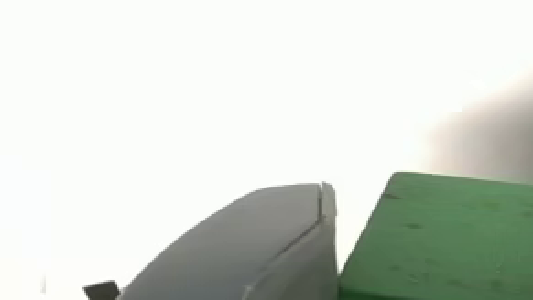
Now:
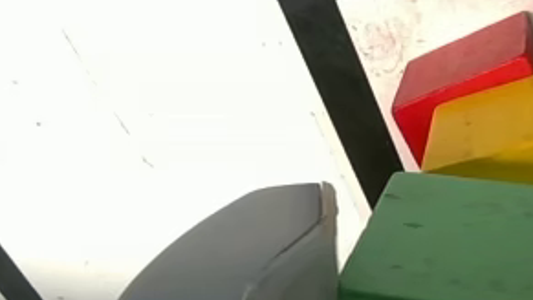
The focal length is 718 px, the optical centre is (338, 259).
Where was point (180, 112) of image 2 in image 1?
out of view
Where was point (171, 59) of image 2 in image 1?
out of view
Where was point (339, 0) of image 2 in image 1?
out of view
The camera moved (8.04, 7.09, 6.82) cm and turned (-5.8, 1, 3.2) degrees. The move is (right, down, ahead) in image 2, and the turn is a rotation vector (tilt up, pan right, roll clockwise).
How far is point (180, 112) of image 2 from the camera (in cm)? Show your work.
Same point in image 1: out of view, so can't triangulate
Estimated depth ≈ 26.2 cm
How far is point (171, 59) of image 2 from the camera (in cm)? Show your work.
Same point in image 1: out of view, so can't triangulate
Estimated depth ≈ 25.1 cm
